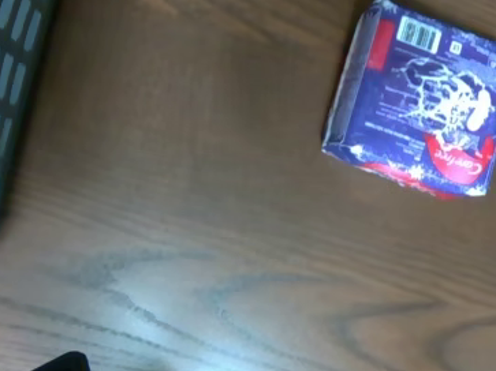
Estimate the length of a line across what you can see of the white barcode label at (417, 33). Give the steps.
Physical span ≈ 3.2 cm
Opposite edges: (400, 27), (439, 42)
Span in pixels = √((439 - 400)² + (42 - 27)²) = 42 px
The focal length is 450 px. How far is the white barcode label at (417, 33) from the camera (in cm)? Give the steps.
Depth = focal length · physical span / span in pixels = 450 · 3.2 / 42 = 34.3 cm
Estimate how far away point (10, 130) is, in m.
0.293
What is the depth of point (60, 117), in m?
0.338
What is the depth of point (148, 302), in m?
0.360
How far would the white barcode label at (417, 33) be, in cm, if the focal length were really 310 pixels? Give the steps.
Depth = focal length · physical span / span in pixels = 310 · 3.2 / 42 = 23.6 cm
